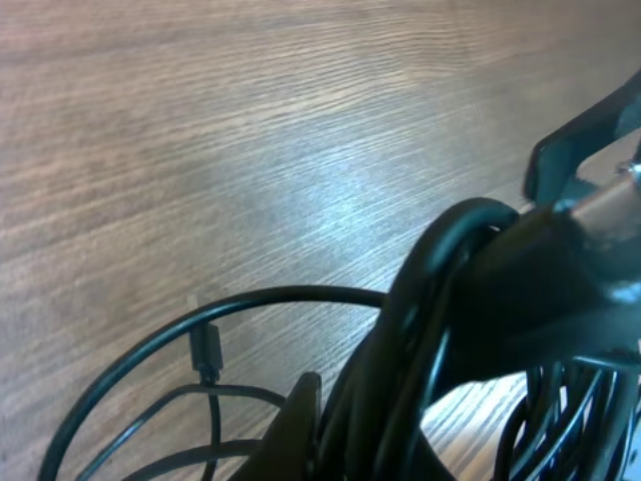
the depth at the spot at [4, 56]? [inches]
about 6.7 inches
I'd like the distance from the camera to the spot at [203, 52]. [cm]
about 21.3 centimetres
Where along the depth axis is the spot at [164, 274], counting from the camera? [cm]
about 19.3 centimetres
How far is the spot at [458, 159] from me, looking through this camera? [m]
about 0.309 metres
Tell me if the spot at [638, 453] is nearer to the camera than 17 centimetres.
no
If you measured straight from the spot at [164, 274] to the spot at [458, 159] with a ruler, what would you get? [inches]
about 8.6 inches
